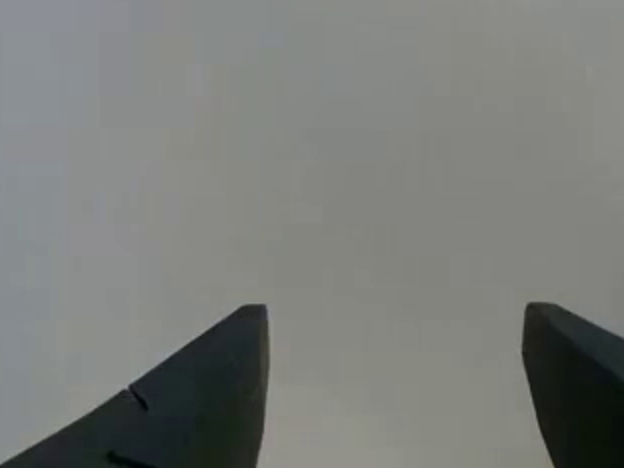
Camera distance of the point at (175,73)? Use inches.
8.5 inches.

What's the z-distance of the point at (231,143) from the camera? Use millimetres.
216 millimetres.

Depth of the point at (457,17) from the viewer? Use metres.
0.209 metres.

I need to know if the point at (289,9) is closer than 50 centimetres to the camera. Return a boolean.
True

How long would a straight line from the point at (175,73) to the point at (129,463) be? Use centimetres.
17.3 centimetres.

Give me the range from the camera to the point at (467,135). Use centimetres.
21.0 centimetres.

